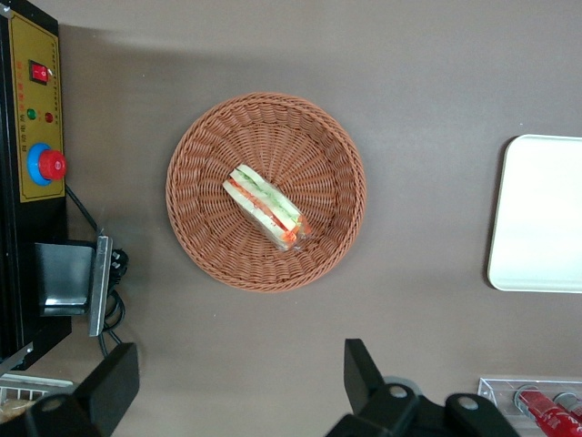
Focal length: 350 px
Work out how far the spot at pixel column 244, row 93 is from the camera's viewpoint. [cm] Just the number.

54.6

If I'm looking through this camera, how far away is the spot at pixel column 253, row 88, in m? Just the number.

0.545

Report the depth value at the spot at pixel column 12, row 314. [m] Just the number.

0.441

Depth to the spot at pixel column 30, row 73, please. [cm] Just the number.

44.8

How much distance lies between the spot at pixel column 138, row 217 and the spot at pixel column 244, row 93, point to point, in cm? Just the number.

26.1

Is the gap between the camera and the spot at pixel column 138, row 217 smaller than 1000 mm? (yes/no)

yes

